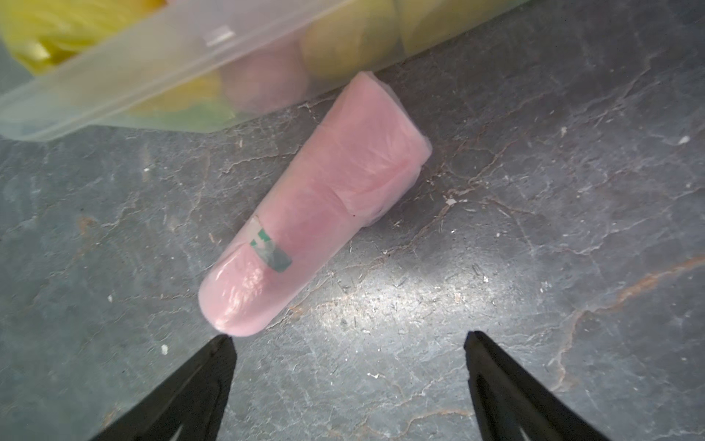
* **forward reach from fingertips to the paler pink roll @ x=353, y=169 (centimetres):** 4.2
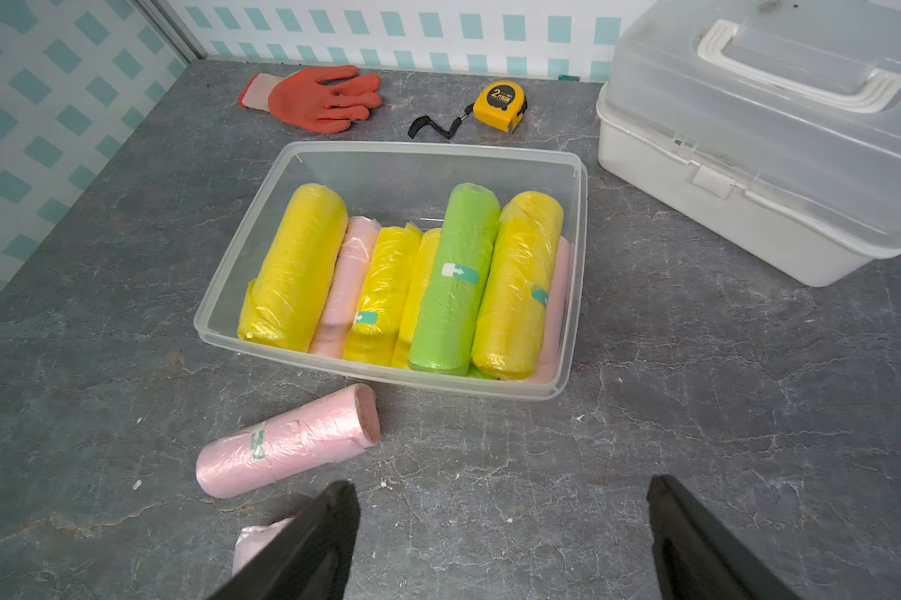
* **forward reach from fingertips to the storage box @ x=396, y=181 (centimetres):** 32.8
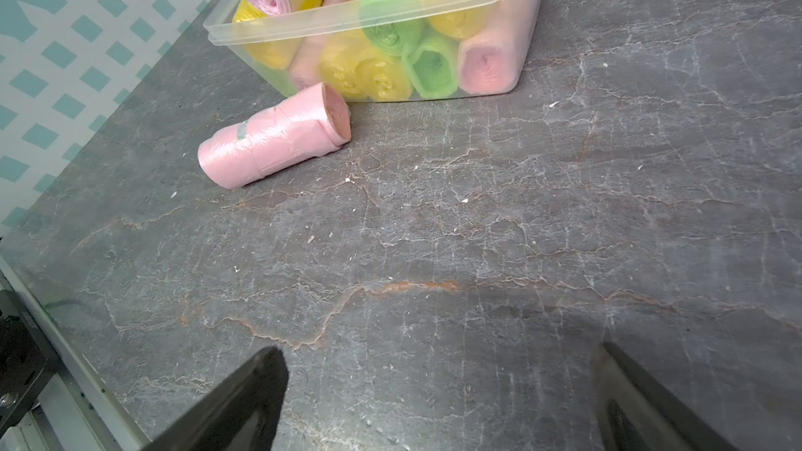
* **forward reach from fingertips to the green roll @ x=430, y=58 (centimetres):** 19.5
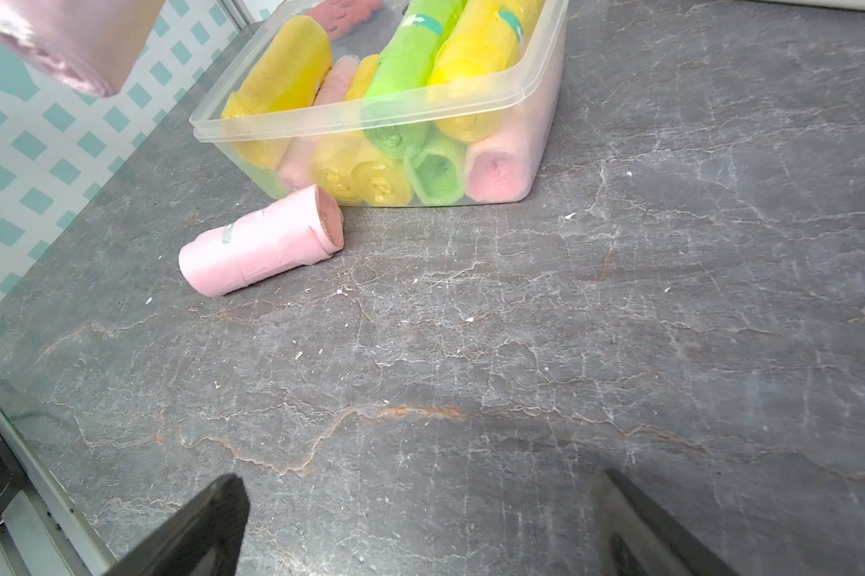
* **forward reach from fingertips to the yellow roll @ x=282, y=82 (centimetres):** 29.5
